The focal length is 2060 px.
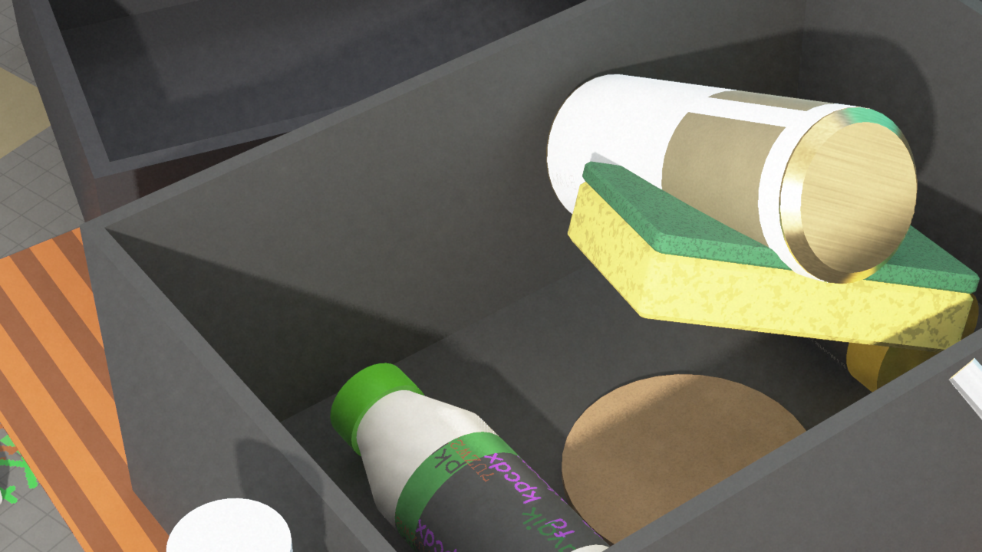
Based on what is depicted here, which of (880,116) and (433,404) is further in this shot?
(433,404)

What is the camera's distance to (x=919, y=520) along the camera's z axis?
0.614m

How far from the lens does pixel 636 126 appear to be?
2.179 feet

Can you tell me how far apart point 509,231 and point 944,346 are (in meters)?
0.171

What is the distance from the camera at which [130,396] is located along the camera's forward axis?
25.76 inches

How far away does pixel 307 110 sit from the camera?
0.852 meters

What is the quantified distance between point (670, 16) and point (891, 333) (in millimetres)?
156

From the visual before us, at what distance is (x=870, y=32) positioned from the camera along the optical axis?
29.38 inches

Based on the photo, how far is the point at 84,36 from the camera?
35.16 inches

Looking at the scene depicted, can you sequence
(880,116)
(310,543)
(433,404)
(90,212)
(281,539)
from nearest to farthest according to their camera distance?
(281,539) → (310,543) → (880,116) → (433,404) → (90,212)

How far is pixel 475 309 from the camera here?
75.2cm

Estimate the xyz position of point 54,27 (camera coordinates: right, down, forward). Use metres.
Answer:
(-0.165, -0.094, 0.777)

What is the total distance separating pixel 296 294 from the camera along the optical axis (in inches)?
27.13

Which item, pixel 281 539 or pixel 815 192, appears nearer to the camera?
pixel 281 539

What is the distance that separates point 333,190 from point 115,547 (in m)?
0.139

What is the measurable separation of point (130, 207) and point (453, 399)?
15.4 centimetres

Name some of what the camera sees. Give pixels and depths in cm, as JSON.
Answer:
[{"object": "bottle", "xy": [449, 473], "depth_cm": 64.3}, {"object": "sponge", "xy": [751, 278], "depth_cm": 61.2}]

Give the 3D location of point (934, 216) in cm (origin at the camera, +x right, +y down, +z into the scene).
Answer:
(16.4, -2.2, 76.0)
